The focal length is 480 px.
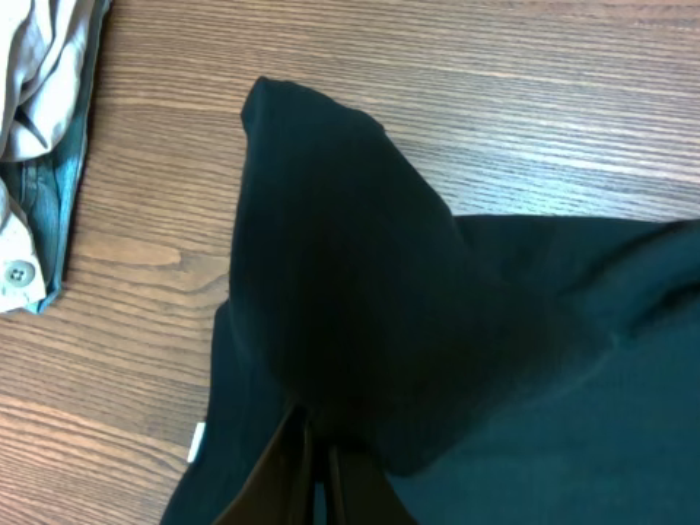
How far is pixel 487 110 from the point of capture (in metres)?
0.270

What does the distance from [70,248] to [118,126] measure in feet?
0.282

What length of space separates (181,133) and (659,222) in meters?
0.279

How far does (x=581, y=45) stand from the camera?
0.263 m

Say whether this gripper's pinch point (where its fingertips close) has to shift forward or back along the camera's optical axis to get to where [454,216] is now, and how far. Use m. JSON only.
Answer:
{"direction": "forward", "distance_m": 0.174}

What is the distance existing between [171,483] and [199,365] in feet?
0.260

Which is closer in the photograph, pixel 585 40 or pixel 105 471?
pixel 585 40

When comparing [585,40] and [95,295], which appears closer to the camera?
[585,40]

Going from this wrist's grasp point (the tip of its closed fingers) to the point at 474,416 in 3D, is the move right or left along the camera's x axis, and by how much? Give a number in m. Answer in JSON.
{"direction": "right", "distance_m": 0.073}

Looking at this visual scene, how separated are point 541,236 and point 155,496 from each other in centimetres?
28.3

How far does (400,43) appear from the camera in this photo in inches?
10.81

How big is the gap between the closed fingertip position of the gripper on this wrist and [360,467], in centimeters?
2.8

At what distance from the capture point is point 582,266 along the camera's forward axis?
0.252 m

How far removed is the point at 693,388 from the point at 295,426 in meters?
0.254

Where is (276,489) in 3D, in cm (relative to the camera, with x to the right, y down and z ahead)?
(-1.0, 3.0, 6.2)

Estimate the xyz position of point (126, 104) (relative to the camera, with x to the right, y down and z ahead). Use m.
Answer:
(-0.143, -0.101, 0.295)

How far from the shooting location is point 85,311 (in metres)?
0.300

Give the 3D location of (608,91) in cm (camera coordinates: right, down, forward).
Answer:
(14.0, -9.3, 26.2)

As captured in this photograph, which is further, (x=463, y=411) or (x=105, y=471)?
(x=105, y=471)

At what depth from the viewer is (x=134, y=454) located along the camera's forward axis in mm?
297

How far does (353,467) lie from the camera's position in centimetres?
6.8

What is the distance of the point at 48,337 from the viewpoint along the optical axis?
30.3 cm

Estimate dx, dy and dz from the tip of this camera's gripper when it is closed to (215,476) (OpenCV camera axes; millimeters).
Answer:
(-75, 94, 184)

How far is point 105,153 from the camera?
0.975 feet

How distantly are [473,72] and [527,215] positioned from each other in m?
0.086
